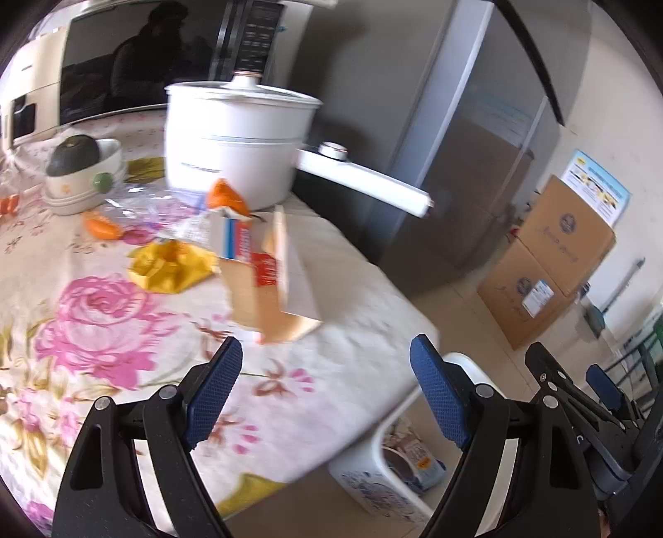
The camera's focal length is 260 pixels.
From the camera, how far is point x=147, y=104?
32.3 centimeters.

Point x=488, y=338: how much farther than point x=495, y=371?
10.4 centimeters.

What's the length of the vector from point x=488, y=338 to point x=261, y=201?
87.0 centimeters.

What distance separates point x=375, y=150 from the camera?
44.0 centimeters.

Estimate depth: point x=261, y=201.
35.2 centimeters.

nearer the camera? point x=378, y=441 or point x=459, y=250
Point x=378, y=441.

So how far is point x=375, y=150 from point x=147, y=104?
47.0 centimeters.

